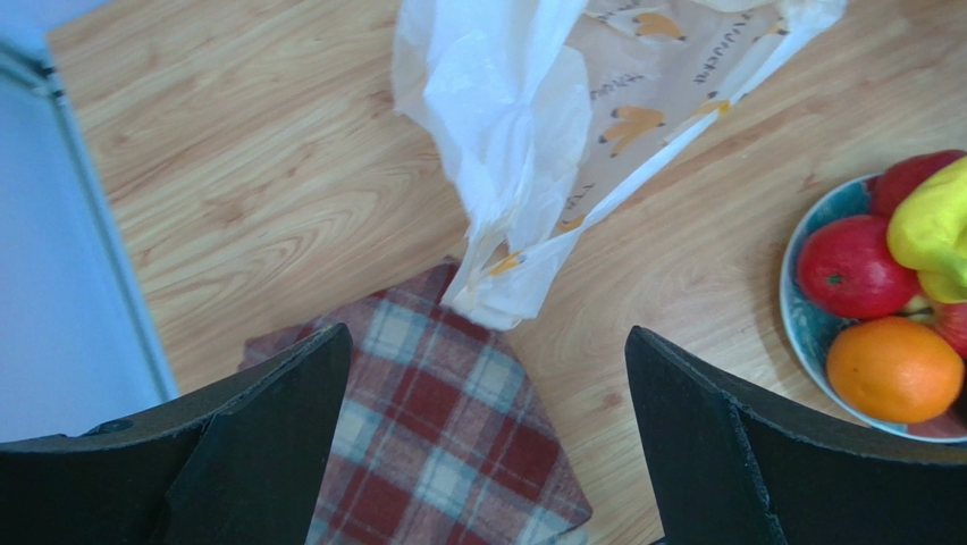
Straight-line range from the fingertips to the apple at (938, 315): 385 millimetres.
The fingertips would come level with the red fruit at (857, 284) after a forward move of 138 millimetres.
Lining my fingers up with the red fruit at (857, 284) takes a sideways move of 260 millimetres right.
